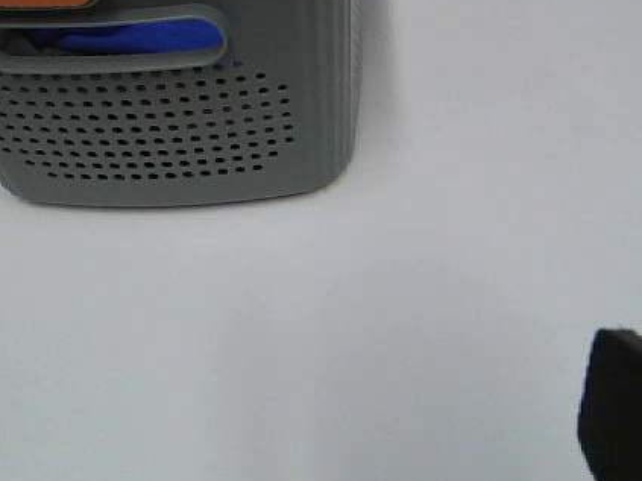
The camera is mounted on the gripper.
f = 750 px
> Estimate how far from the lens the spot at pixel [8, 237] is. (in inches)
It's roughly 18.0 inches from the lens.
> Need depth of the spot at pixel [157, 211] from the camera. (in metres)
About 0.463 metres from the camera.
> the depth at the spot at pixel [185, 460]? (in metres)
0.371 metres from the camera.
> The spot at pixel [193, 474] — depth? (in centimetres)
I'd say 36.7 centimetres.
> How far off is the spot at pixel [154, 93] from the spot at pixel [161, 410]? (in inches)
Looks like 6.4 inches.
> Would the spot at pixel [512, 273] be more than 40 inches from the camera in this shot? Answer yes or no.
no
